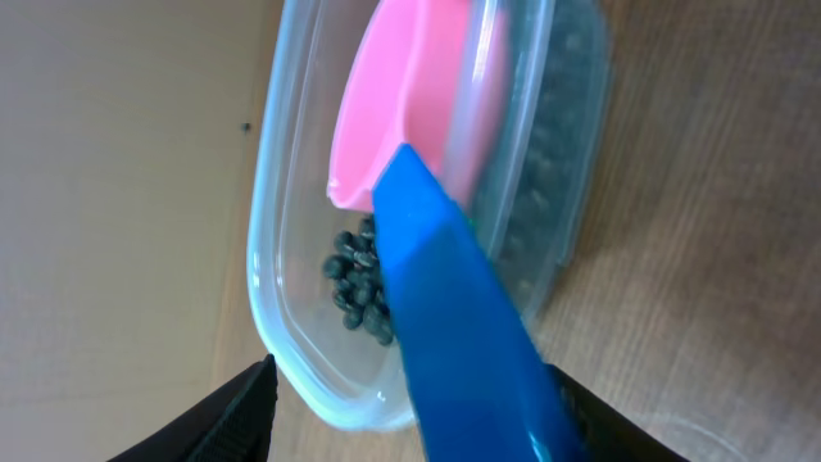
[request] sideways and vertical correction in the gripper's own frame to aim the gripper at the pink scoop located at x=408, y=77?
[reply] Right: 0.1 cm / up: 6.3 cm
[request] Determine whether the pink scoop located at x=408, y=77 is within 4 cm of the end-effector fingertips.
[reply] Nope
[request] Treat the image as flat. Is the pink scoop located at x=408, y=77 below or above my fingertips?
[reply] Above
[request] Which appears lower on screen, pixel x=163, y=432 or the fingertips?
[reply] Pixel x=163, y=432
